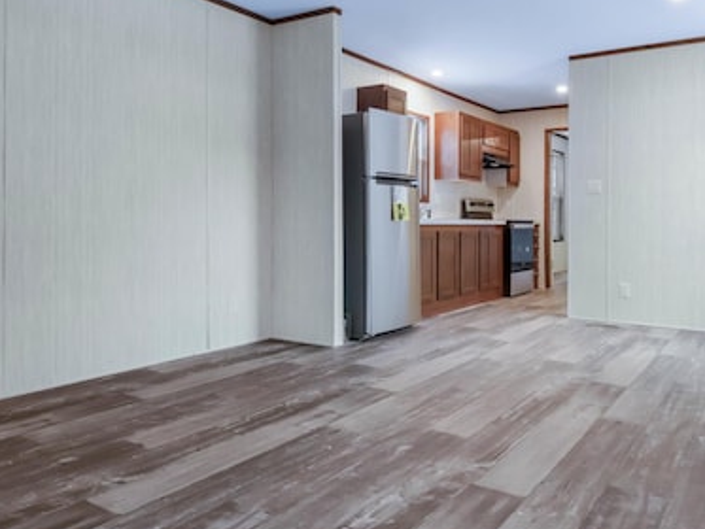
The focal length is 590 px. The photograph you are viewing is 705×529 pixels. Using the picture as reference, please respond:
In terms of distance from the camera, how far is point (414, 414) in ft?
9.34

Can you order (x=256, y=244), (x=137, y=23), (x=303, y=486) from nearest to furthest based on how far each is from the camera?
(x=303, y=486)
(x=137, y=23)
(x=256, y=244)

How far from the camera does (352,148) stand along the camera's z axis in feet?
15.3

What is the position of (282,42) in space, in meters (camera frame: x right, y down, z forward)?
(-0.53, -1.73, 4.64)

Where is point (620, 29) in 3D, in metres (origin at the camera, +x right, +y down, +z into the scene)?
(2.13, -1.87, 4.37)

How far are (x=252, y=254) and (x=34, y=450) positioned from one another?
2.25m

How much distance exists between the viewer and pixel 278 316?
479cm

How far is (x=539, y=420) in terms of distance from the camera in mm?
2679

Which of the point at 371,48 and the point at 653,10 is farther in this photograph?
the point at 371,48

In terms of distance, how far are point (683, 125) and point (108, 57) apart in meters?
4.31

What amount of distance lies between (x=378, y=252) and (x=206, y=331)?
137 cm

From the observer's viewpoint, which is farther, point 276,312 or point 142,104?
point 276,312

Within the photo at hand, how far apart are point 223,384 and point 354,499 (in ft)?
5.51

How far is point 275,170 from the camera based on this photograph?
4739 mm

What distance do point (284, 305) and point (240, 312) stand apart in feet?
1.09

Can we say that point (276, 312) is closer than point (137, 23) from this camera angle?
No

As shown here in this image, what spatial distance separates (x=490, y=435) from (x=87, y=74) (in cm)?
301

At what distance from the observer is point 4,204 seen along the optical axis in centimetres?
331

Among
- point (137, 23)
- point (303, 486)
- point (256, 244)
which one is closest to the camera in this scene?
point (303, 486)

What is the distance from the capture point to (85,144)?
3636 mm

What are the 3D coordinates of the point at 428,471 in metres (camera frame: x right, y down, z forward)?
(0.29, 0.76, 2.20)

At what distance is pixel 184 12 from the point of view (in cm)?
410

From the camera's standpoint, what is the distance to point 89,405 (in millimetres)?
3214
